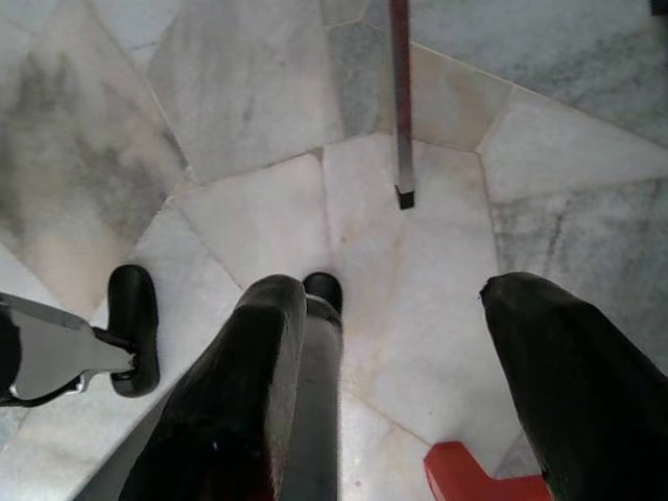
Depth reading at the marble floor located at (262, 114)?
~63.6 cm.
Measure how far the marble floor located at (262, 114) and the surface at (407, 241) are from each other.
~29.1 cm.
Under 34 cm from the camera, the surface at (47, 129)?
No.
Seen from the camera, which is farther off, the surface at (273, 382) or the surface at (629, 280)?
The surface at (629, 280).
how far is the surface at (47, 129) from the surface at (52, 56) in real life
~11.4 cm.
How far does the surface at (52, 56) lie from the point of view of this shot?
~65.0 cm.
